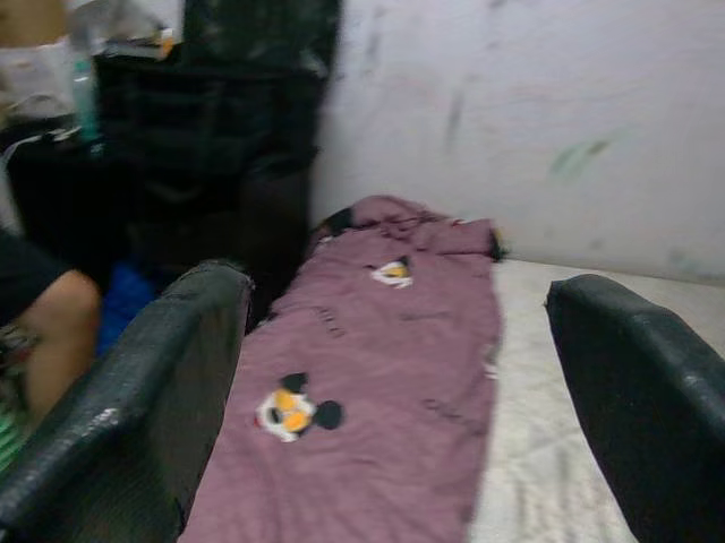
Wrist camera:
1. Which is the more faraway one, the point at column 342, row 284 or the point at column 386, row 333?
A. the point at column 342, row 284
B. the point at column 386, row 333
A
2. How far does the point at column 349, row 517 lie from the point of view of this shot?
A. 306 mm
B. 798 mm
C. 494 mm
C
3. What depth does the camera see the point at column 305, row 457 at?
A. 575 mm
B. 1040 mm
A
4. Which is further into the scene, the point at column 67, row 68 or the point at column 31, row 293?
A. the point at column 67, row 68
B. the point at column 31, row 293
A
5. How long would a straight line from the point at column 305, row 457 to the point at column 469, row 301 be?
A. 493 mm
B. 719 mm
A
6. Find the distance between the point at column 469, row 301 and the camera.
A. 1855 mm
B. 938 mm
B
